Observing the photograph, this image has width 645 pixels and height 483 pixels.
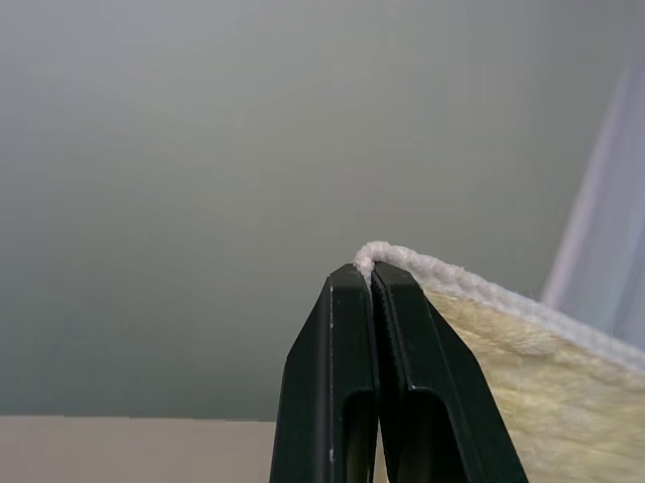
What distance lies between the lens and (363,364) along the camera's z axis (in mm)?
63

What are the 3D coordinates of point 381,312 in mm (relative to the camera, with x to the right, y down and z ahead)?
(11, 13, 77)

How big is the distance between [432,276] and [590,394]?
72mm

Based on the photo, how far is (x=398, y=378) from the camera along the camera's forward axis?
0.208 ft

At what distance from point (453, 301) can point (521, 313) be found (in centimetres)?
2.1

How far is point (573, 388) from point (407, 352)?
3.57 inches

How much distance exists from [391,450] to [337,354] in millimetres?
19

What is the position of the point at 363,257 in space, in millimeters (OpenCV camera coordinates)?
(10, 4, 100)

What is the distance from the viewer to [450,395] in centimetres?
6.1

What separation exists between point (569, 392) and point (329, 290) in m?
0.097

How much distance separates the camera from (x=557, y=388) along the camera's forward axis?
0.122m

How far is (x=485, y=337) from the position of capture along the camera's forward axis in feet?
0.361

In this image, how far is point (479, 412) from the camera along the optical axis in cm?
6.0

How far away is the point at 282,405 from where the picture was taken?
0.205ft

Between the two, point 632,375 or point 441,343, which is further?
point 632,375

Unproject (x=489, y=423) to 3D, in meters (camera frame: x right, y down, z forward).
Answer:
(0.025, 0.027, 0.059)

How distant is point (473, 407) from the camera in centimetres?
6.1

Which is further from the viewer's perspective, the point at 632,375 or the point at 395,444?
the point at 632,375

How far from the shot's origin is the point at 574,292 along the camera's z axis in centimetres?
81.3
